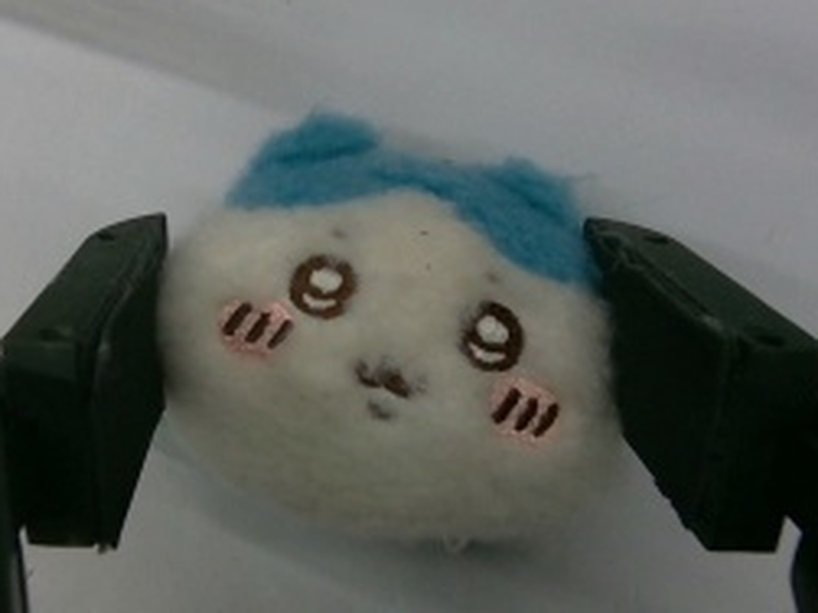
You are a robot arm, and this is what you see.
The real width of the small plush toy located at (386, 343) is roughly 4.8 centimeters.
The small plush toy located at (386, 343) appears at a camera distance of 7.0 centimeters.
